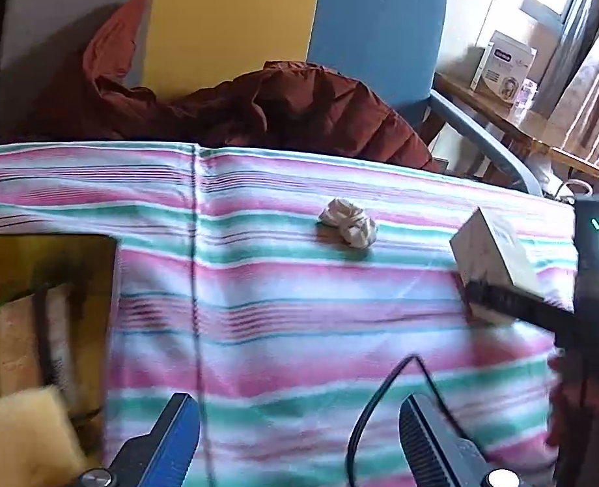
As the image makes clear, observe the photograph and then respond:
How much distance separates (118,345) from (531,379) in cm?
31.7

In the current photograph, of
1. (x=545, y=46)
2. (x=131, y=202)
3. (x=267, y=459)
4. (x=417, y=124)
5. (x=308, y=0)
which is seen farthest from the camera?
(x=545, y=46)

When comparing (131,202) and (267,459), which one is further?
(131,202)

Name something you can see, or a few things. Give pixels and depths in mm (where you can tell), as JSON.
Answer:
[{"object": "maroon jacket", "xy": [294, 111], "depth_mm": 615}, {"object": "box", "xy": [496, 254], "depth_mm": 321}, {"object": "black cable", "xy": [349, 462]}]

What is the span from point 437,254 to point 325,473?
260mm

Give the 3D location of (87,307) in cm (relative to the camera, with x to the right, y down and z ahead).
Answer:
(-14.0, 3.9, 23.5)

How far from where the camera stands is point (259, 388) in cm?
22.4

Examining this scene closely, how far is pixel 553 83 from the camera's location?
55.31 inches

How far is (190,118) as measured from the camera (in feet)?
2.146

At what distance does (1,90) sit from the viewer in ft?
2.353

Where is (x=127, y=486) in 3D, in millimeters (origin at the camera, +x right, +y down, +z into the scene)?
(-37, 50, 67)

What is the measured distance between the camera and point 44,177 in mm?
330

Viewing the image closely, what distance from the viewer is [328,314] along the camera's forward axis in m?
0.281

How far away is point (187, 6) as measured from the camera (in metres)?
0.765

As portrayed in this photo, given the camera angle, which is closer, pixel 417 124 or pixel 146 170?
pixel 146 170

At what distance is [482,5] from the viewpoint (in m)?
1.187

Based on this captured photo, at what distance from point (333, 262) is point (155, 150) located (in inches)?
9.14

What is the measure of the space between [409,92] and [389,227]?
75.4 cm
